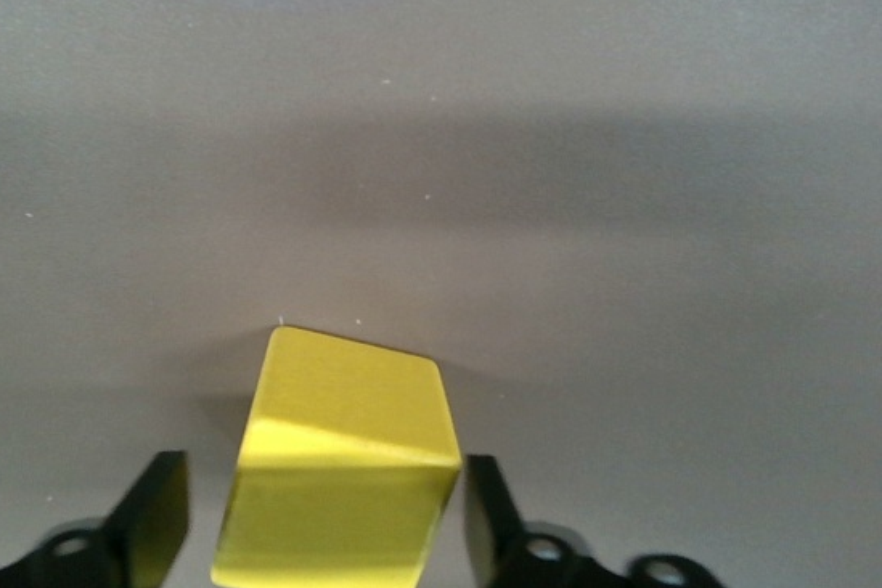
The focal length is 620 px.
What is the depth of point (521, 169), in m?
0.171
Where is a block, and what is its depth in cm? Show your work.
Location: (347, 466)
Edges: (239, 451), (446, 501)
Apparent size = sqrt((446 - 239)^2 + (501 - 451)^2) = 213 px
Real size: about 5.0 cm
Depth = focal length * real size / apparent size = 620 * 5.0 / 213 = 14.6 cm
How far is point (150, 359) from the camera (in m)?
0.186
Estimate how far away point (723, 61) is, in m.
0.163
